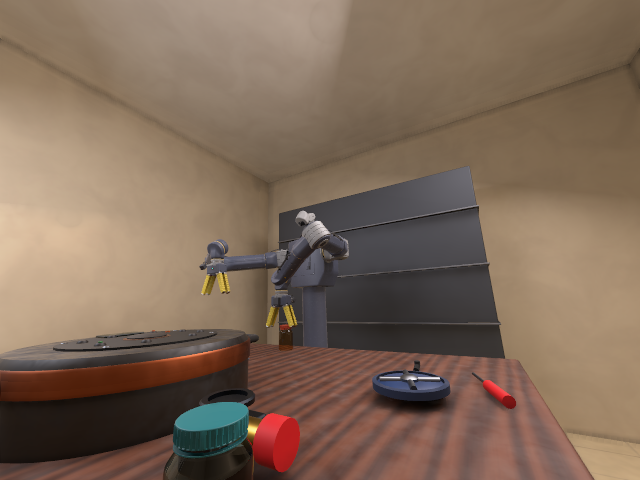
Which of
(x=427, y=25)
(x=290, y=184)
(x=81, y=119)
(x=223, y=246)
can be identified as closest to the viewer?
(x=223, y=246)

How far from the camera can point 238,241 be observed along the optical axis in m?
3.176

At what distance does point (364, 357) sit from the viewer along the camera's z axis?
3.553 feet

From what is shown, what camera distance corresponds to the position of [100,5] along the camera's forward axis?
152.4cm

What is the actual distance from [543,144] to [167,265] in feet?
11.409

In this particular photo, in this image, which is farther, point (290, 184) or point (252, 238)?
point (290, 184)

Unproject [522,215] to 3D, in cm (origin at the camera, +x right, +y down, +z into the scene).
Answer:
(172.2, -20.8, 222.1)

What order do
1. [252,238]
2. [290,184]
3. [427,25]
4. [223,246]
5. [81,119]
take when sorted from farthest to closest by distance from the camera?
[290,184], [252,238], [81,119], [427,25], [223,246]

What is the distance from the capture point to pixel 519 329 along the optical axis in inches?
82.51

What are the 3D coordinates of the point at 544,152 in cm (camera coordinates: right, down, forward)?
(191.0, -74.4, 222.2)

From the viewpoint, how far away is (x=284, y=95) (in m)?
2.236

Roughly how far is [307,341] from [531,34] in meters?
2.537

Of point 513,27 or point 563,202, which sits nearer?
point 513,27

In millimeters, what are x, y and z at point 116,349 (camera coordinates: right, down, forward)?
(-424, 228, 543)

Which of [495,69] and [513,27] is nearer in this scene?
[513,27]

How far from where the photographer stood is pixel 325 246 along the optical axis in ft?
3.935

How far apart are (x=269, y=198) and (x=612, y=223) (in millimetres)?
3471

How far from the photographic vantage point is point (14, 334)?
1.553m

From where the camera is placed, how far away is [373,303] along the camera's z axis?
2.189 m

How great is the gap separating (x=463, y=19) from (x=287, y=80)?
1258 mm

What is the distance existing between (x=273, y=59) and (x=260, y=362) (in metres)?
2.000

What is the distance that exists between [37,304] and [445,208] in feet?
9.408

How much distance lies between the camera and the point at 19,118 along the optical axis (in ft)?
5.596
